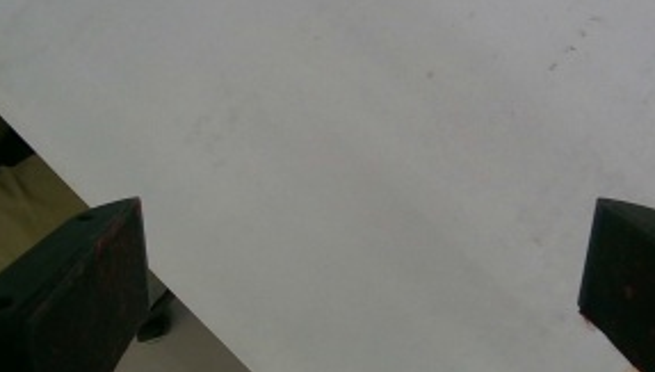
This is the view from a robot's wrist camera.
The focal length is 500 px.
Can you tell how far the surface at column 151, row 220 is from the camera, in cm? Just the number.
27.7
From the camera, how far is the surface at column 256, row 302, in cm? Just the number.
26.7
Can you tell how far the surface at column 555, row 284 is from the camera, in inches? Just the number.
9.8
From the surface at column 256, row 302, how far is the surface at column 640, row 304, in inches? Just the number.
8.2
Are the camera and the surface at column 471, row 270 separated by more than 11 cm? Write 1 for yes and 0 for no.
1
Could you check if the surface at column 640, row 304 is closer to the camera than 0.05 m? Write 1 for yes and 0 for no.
0
